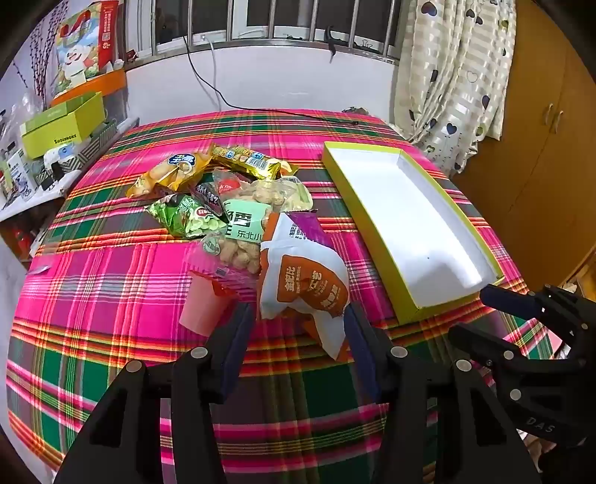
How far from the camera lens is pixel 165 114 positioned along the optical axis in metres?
0.65

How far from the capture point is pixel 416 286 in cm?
20.5

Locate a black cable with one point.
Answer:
(208, 82)

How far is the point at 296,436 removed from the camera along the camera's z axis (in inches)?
4.71

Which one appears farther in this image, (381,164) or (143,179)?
(381,164)

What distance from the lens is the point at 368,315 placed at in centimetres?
18.6

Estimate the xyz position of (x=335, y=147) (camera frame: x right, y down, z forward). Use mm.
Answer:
(60, -158, 326)

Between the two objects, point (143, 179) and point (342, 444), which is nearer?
point (342, 444)

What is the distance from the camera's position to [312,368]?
0.16 m

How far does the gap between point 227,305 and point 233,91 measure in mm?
788

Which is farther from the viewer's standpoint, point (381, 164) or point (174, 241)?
point (381, 164)

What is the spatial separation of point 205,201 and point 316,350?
181mm

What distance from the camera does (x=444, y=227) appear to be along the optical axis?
10.61 inches

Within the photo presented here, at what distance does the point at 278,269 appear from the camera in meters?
0.13

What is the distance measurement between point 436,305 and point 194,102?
35.30 inches

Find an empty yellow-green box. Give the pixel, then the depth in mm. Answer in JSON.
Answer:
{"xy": [440, 303], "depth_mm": 157}

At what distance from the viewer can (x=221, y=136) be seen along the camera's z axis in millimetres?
400

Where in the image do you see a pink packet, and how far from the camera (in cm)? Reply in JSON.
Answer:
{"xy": [203, 305], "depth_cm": 15.1}

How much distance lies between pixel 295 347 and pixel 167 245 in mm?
167

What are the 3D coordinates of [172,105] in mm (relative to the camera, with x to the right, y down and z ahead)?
(-455, -531, 627)
